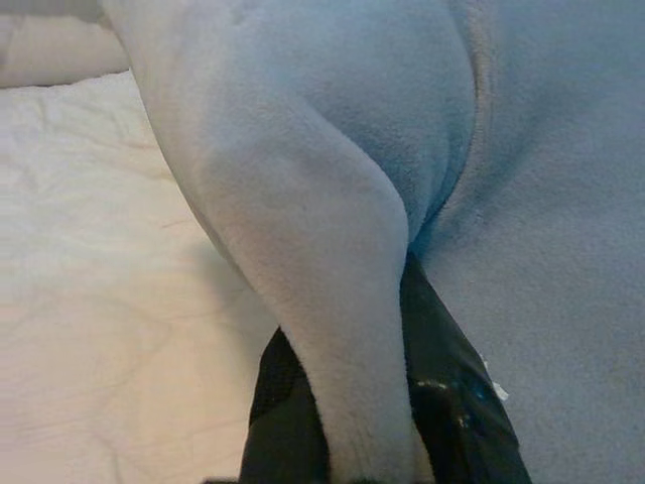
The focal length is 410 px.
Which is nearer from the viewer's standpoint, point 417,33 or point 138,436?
point 417,33

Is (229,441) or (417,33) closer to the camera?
(417,33)

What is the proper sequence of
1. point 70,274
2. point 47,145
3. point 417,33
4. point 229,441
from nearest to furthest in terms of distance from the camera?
point 417,33 → point 229,441 → point 70,274 → point 47,145

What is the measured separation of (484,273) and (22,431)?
29.7 cm

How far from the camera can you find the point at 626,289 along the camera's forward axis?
0.090 m

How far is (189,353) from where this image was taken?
30.0 cm

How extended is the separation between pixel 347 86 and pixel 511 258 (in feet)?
0.186

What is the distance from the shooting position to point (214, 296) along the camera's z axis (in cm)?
34.4

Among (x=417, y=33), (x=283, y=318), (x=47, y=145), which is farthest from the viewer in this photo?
(x=47, y=145)

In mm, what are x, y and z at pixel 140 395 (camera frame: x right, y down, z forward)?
(-123, 101, 274)

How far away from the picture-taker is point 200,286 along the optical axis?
35.4 centimetres

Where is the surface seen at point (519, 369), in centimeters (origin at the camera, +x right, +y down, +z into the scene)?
(4.1, 2.7, 8.8)

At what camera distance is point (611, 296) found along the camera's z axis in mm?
90

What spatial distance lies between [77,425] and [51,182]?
0.363m

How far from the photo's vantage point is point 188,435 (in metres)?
0.252

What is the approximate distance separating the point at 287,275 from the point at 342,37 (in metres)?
0.047

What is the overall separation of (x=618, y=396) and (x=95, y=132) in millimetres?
704

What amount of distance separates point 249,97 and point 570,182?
8.1 cm

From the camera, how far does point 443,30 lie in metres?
0.086

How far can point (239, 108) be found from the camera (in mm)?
67

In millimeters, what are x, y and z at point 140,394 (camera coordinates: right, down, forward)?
(-124, 101, 274)

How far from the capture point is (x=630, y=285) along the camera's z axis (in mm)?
90

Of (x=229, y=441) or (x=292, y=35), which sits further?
(x=229, y=441)
